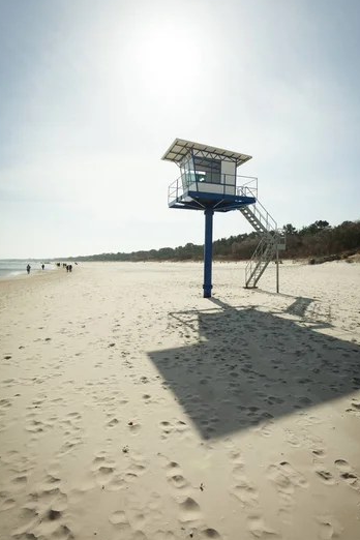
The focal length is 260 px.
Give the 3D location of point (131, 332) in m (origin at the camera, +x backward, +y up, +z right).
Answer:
(-10.32, -2.42, -1.86)

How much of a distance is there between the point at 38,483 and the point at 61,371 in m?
3.63

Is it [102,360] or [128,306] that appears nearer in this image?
[102,360]

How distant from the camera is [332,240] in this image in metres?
56.3

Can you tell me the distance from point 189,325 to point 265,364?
14.7 feet

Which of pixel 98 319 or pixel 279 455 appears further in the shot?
pixel 98 319

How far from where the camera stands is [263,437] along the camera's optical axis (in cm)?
454

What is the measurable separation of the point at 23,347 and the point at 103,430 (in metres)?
5.73

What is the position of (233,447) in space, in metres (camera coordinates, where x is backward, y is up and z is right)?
(-4.32, -2.87, 0.87)

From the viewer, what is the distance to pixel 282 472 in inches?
151

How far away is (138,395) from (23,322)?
8.82 metres

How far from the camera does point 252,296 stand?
730 inches

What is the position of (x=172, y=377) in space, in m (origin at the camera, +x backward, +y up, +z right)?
(-6.78, -2.72, -0.19)

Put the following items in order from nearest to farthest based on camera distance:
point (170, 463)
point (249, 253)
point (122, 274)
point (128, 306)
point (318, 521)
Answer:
point (318, 521) → point (170, 463) → point (128, 306) → point (122, 274) → point (249, 253)

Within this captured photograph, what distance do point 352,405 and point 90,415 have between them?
17.4 ft

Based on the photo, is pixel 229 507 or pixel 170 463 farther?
pixel 170 463

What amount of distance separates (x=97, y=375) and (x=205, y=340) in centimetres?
397

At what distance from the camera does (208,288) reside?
60.4ft

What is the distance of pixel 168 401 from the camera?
5.70m

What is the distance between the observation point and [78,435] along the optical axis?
4.68 metres

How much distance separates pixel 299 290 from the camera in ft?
68.8

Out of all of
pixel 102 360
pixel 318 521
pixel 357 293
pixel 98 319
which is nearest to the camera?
pixel 318 521

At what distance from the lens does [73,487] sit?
3.63 meters
